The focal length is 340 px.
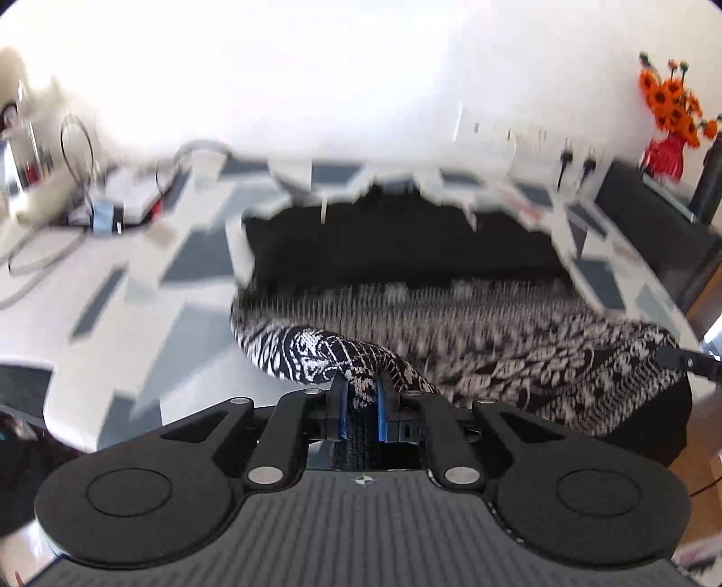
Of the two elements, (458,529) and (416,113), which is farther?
(416,113)

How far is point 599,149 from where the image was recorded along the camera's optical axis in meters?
0.69

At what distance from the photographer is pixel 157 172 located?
594mm

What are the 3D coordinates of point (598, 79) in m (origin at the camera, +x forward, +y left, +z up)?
(0.547, -0.585, 0.546)

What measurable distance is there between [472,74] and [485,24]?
12.1 cm

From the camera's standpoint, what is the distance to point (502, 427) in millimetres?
77

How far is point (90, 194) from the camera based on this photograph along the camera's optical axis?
0.51m

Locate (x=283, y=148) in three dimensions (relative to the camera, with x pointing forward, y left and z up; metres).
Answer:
(0.641, 0.168, 0.313)

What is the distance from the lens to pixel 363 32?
0.48 m

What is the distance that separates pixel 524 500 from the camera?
4.9 centimetres

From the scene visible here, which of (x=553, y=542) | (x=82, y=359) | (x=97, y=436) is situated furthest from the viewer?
(x=82, y=359)

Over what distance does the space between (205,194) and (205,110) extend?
196 millimetres

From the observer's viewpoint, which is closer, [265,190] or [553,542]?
[553,542]

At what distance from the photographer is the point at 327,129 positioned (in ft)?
2.04

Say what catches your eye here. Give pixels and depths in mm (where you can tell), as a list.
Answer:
- table (135, 280): 381 mm
- white wall (361, 90): 568 mm
- red vase (665, 157)
- black-and-white patterned garment (451, 334)

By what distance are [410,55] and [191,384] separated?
2.133 ft

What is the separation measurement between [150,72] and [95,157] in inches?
9.85

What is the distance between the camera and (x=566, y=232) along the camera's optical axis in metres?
0.61
